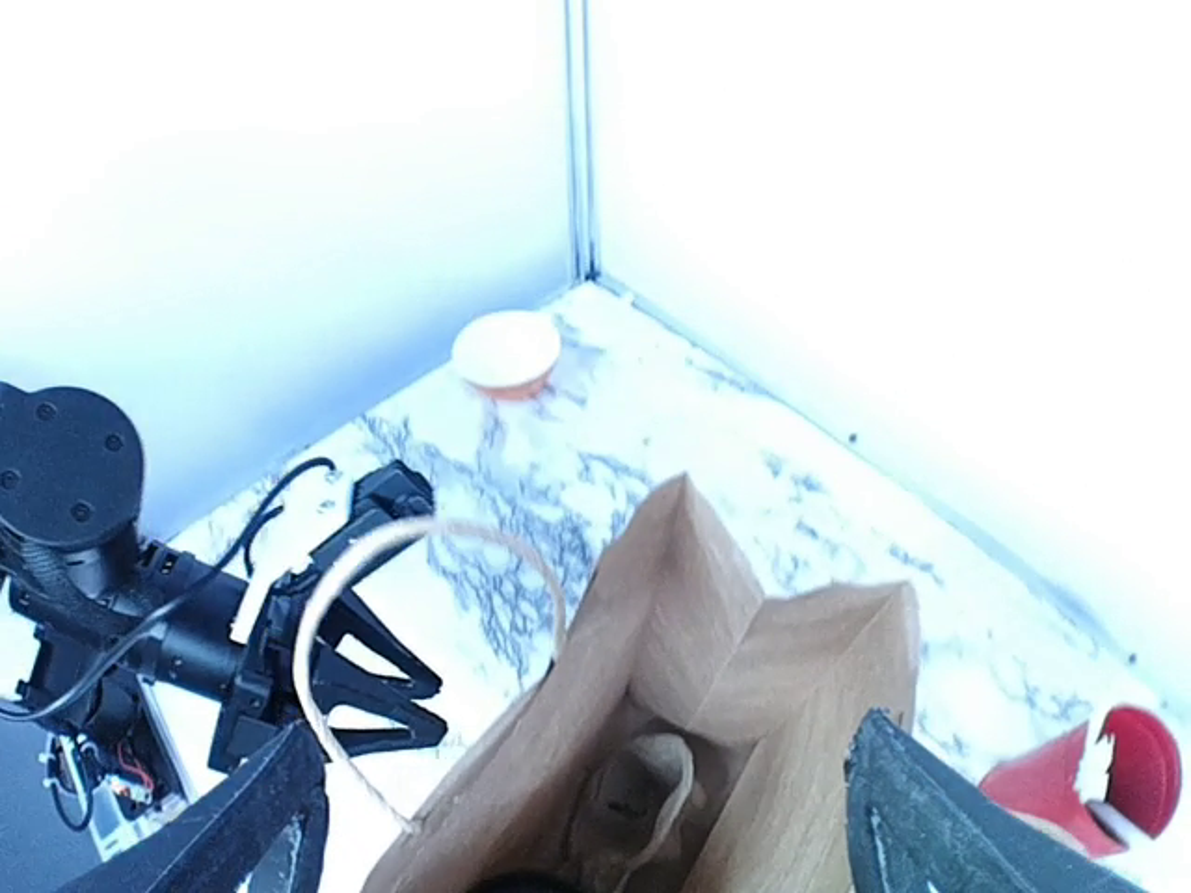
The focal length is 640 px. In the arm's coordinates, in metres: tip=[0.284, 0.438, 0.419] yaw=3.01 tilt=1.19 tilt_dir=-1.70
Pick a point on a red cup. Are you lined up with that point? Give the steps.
Red cup: pixel (1031, 786)
Where the gripper would land if lowered straight down: (593, 885)
Error right in the image ~ 0.311 m
Error up in the image ~ 0.014 m
Image right, in the arm's axes = (cos(yaw), sin(yaw)) = (cos(3.01), sin(3.01)) = (-0.991, 0.131)
Image up, in the arm's axes = (-sin(yaw), cos(yaw)) = (-0.131, -0.991)
Move = error right * image right + error up * image up = 0.311 * (-0.991, 0.131) + 0.014 * (-0.131, -0.991) = (-0.310, 0.027) m
Target = tip + move = (0.284, 0.438) + (-0.310, 0.027) = (-0.026, 0.465) m
Length of the move = sqrt((-0.310)**2 + 0.027**2) = 0.311 m
Lined up (within 0.02 m)? 0.311 >= 0.02, so no
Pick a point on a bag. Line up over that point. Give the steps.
Bag: pixel (726, 655)
Where the gripper would land if lowered straight down: (593, 885)
Error right in the image ~ 0.062 m
Error up in the image ~ 0.087 m
Image right, in the arm's axes = (cos(yaw), sin(yaw)) = (cos(3.01), sin(3.01)) = (-0.991, 0.131)
Image up, in the arm's axes = (-sin(yaw), cos(yaw)) = (-0.131, -0.991)
Move = error right * image right + error up * image up = 0.062 * (-0.991, 0.131) + 0.087 * (-0.131, -0.991) = (-0.073, -0.078) m
Target = tip + move = (0.284, 0.438) + (-0.073, -0.078) = (0.211, 0.360) m
Length of the move = sqrt((-0.073)**2 + (-0.078)**2) = 0.107 m
Already lined up (within 0.02 m)? 0.107 >= 0.02, so no
